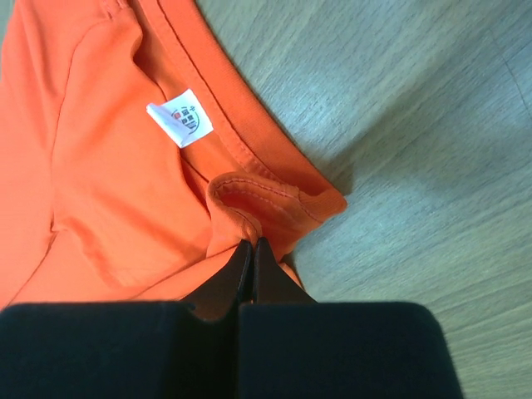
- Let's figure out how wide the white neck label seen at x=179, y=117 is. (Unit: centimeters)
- 2.4 centimeters.
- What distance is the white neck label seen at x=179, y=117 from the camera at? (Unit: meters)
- 0.173 meters.
